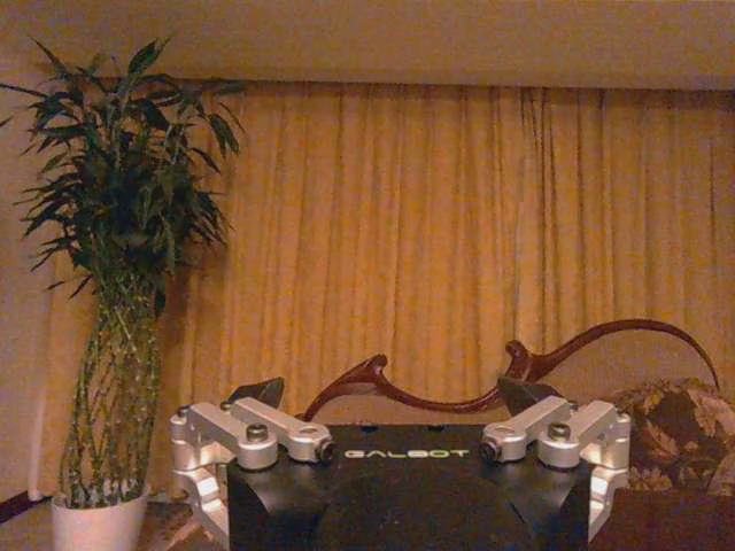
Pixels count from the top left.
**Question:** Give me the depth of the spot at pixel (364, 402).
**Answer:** Approx. 1.805 m

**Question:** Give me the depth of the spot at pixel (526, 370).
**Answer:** Approx. 1.867 m

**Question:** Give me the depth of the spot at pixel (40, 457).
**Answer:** Approx. 2.354 m

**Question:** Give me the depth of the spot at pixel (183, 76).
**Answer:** Approx. 2.421 m

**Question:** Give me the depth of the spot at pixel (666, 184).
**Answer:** Approx. 2.420 m

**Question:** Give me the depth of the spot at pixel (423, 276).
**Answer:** Approx. 2.409 m

